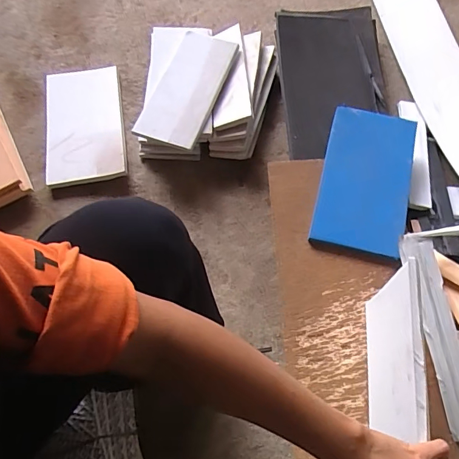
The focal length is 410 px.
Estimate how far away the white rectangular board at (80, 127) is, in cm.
86.9
